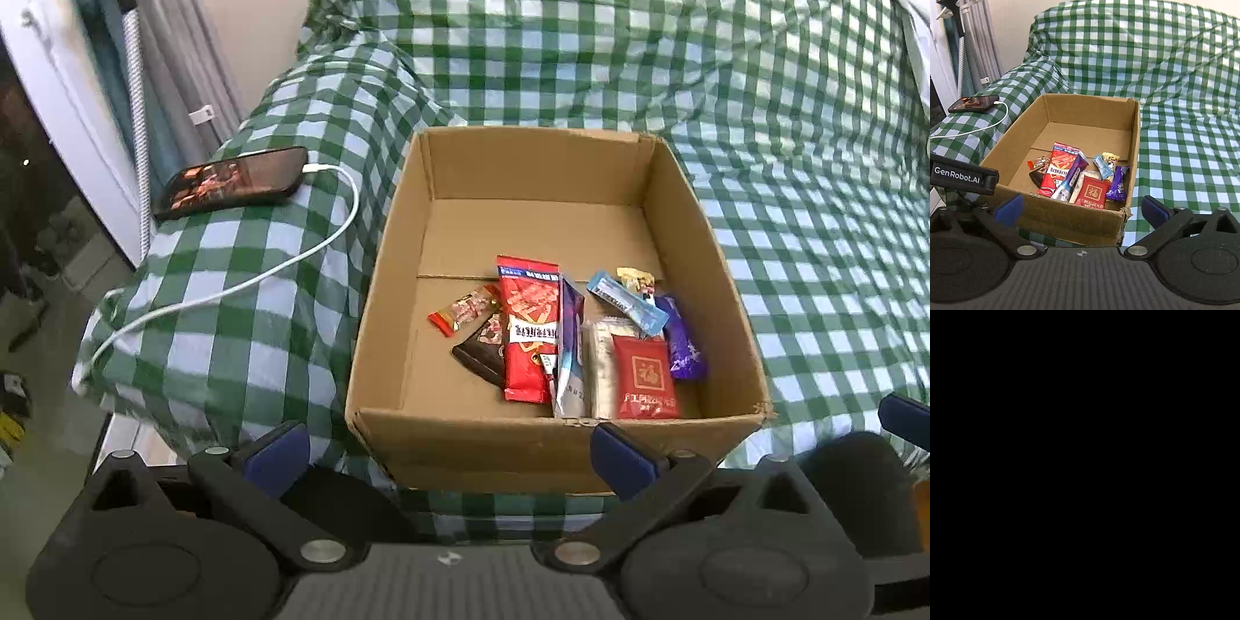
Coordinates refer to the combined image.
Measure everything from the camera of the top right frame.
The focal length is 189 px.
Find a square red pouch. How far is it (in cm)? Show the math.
Pixel: (1093, 192)
Edge pixels: (1080, 189), (1105, 196)
Size in the image = √((1105 - 1080)² + (196 - 189)²) = 26 px
Real size ≈ 4.7 cm
Depth = focal length · real size / size in the image = 189 · 4.7 / 26 = 34.2 cm
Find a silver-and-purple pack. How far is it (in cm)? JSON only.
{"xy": [1070, 178], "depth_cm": 38.5}
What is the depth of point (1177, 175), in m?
0.425
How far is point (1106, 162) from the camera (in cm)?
40.6
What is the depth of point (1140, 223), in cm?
34.0
